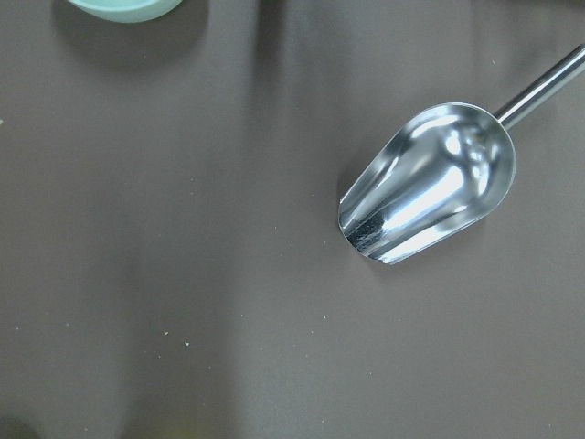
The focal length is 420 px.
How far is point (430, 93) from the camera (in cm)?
37.6
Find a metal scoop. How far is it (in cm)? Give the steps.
Position in the image: (430, 182)
Edge pixels: (444, 103), (499, 204)
Size in pixels = √((499 - 444)² + (204 - 103)²) = 115 px
Physical size ≈ 9.1 cm
Distance from the camera = focal length × physical size / size in pixels = 420 × 9.1 / 115 = 33.2 cm
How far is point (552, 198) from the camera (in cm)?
37.5
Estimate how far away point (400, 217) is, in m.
0.346
